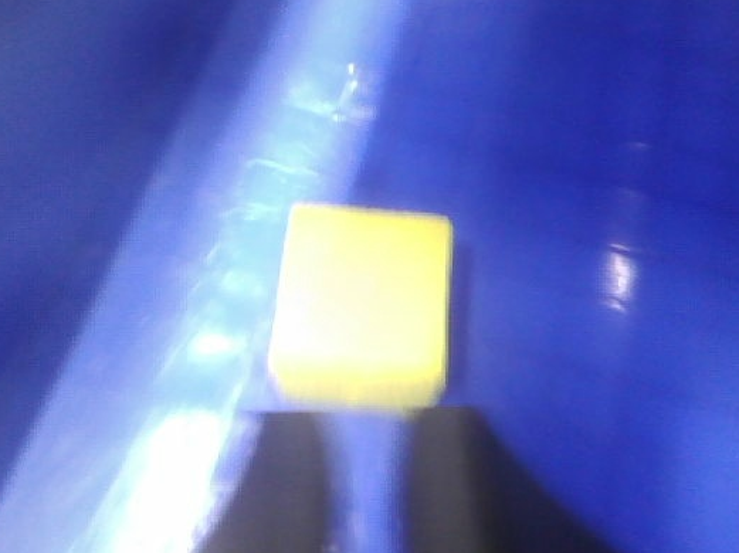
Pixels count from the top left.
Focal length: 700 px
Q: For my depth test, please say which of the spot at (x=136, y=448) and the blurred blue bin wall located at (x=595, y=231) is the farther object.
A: the blurred blue bin wall located at (x=595, y=231)
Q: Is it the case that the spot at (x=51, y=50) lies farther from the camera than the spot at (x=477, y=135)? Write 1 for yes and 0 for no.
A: 0
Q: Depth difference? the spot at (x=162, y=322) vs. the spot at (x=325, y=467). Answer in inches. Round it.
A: 8 inches
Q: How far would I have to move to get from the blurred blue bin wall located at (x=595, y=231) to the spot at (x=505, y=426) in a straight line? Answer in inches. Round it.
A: 4 inches
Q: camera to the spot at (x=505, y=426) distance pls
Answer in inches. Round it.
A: 11 inches
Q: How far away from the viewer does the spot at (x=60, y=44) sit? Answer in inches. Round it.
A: 10 inches
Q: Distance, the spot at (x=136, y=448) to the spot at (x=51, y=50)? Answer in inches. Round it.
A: 6 inches
